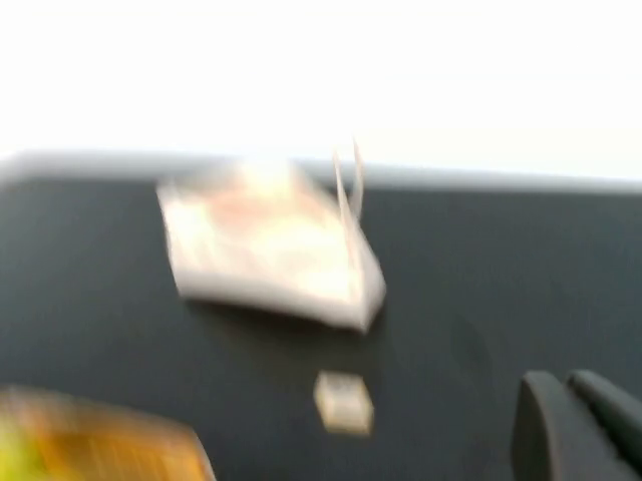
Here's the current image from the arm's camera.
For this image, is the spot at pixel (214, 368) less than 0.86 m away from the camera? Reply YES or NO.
YES
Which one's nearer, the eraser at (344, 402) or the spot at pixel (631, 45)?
The eraser at (344, 402)
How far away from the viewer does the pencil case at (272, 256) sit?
0.544 m
